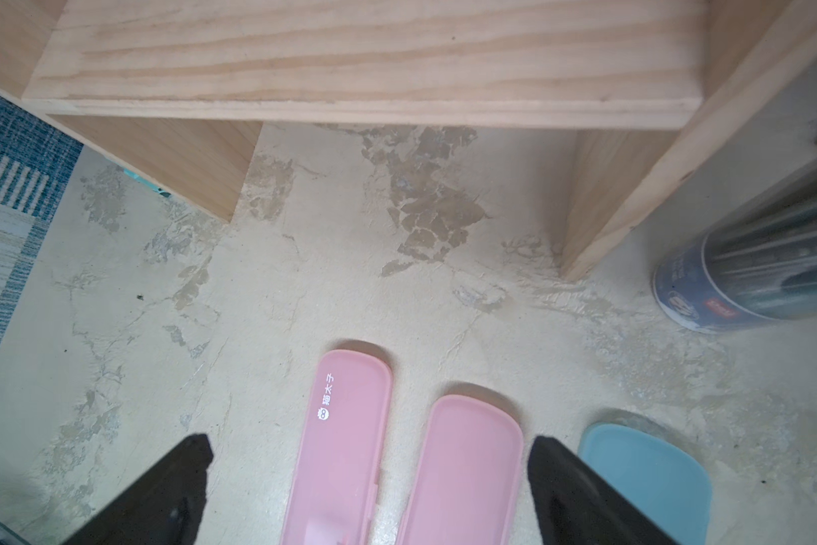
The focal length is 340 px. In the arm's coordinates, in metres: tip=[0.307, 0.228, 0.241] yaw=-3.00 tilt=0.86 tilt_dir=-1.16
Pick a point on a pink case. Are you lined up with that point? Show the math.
Pink case: pixel (342, 437)
Going straight down, the gripper lands at: (443, 422)
Offset right in the picture ≈ -0.090 m
Offset up in the picture ≈ -0.013 m
Picture right, in the arm's axes = (cos(yaw), sin(yaw)) = (cos(-3.00), sin(-3.00)) = (-0.990, -0.141)
Picture up, in the arm's axes = (-sin(yaw), cos(yaw)) = (0.141, -0.990)
Move = offset right × picture right + offset up × picture up = -0.090 × (-0.990, -0.141) + (-0.013) × (0.141, -0.990) = (0.087, 0.026) m
Goal = tip + move = (0.307, 0.228) + (0.087, 0.026) = (0.394, 0.254) m
Distance to move = √(0.087² + 0.026²) = 0.091 m
Lined up (within 0.02 m)? 0.091 ≥ 0.02, so no
